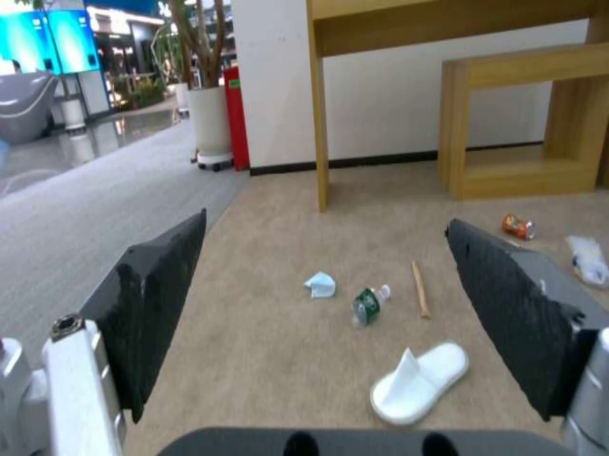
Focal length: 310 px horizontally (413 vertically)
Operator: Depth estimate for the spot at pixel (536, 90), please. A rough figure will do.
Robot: 1.8 m
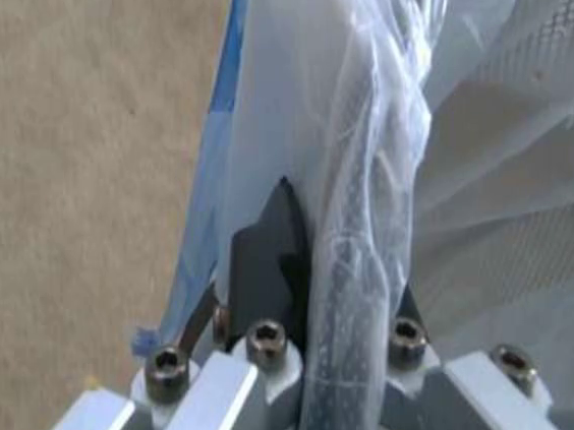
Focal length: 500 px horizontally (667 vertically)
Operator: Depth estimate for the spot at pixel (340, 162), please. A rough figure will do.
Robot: 0.1 m
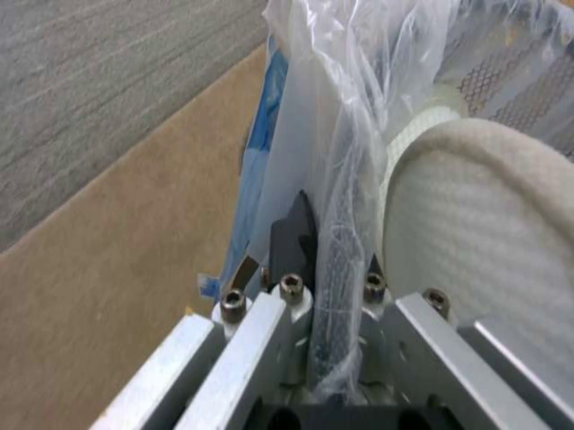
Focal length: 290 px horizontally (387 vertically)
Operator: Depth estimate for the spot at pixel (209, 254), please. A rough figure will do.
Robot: 0.5 m
